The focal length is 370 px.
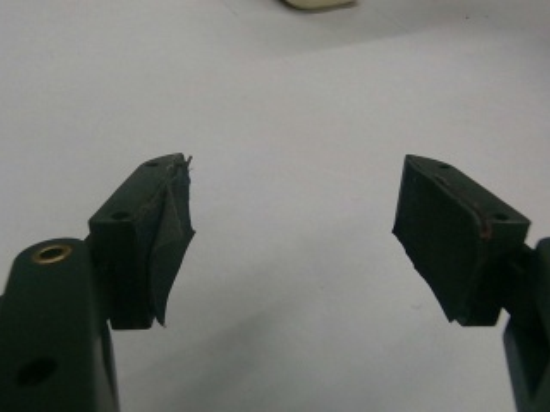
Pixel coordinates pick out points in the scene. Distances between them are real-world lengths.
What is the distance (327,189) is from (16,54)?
189 mm

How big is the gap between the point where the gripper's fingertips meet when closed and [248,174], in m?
0.072

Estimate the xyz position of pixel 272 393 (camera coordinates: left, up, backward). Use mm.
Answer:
(1, -60, -119)

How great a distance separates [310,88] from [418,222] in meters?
0.151

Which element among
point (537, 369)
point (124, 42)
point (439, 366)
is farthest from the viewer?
point (124, 42)

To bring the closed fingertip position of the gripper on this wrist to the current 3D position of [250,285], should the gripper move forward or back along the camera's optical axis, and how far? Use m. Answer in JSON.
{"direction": "forward", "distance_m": 0.034}

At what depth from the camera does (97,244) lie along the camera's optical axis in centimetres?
7.4

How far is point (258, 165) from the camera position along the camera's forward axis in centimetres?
18.2

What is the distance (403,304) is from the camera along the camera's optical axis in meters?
0.146

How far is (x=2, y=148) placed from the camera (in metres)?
0.165

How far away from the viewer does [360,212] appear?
172 mm

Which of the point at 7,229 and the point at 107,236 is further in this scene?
the point at 7,229

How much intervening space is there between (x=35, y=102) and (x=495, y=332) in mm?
233

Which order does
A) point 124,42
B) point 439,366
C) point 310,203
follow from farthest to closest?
point 124,42, point 310,203, point 439,366

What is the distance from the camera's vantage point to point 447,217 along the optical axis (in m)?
0.086

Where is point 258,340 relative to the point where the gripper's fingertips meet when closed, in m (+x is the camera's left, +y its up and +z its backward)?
(0.010, -0.051, -0.022)

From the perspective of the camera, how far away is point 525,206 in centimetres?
19.0

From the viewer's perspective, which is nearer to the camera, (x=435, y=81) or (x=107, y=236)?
(x=107, y=236)

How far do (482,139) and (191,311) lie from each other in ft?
0.635

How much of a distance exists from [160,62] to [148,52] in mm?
13

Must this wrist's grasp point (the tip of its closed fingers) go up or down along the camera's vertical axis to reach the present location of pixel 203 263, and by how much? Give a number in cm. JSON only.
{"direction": "down", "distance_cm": 2.7}

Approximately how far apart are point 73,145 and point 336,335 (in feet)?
0.469

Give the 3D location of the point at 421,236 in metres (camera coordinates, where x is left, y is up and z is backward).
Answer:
(-0.038, -0.008, -0.097)

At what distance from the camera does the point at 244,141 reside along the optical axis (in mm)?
190

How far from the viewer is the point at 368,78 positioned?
0.245 m

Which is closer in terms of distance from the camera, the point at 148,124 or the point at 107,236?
the point at 107,236

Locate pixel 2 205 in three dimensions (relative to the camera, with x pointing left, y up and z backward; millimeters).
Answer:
(109, 0, -148)
